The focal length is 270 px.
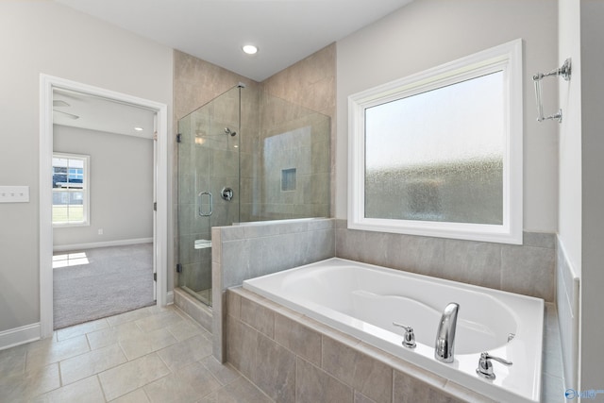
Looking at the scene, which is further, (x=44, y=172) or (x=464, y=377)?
(x=44, y=172)

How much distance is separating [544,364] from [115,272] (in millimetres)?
4600

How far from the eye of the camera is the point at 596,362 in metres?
0.60

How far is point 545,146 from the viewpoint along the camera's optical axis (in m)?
1.56

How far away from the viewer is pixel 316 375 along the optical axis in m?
1.22

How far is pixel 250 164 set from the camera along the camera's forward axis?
109 inches

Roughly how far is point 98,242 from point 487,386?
7.10 meters

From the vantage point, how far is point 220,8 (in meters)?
2.25

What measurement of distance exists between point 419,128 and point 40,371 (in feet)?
10.4

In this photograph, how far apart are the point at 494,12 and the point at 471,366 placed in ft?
6.82

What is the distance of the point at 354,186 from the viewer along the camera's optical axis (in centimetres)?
254

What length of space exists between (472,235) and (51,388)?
2.74m

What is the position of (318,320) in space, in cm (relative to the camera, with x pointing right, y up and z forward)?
(8, -59, 131)

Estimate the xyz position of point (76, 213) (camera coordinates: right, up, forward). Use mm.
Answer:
(-4800, -262, 5680)

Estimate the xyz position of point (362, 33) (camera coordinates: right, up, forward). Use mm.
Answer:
(562, 1552, 2461)

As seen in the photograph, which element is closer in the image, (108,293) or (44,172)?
(44,172)

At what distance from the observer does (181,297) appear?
2646 millimetres

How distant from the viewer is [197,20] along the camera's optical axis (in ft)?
7.83

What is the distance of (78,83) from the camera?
2246 mm

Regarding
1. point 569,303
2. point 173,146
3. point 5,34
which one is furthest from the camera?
point 173,146

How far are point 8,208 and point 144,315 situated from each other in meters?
1.34

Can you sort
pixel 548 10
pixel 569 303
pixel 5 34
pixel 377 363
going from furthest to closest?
pixel 5 34 → pixel 548 10 → pixel 377 363 → pixel 569 303
